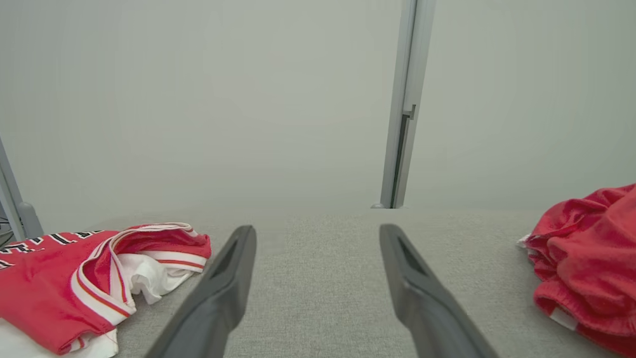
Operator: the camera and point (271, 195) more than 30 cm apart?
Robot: yes
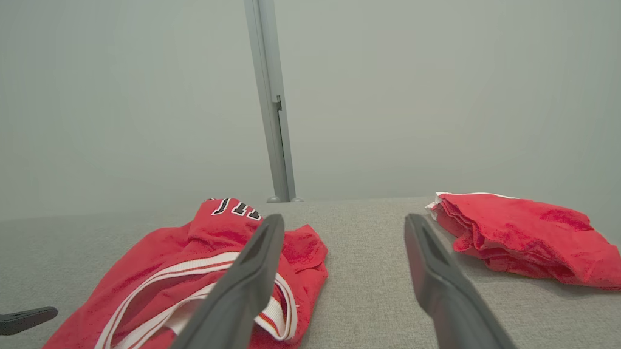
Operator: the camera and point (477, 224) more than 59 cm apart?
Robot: no
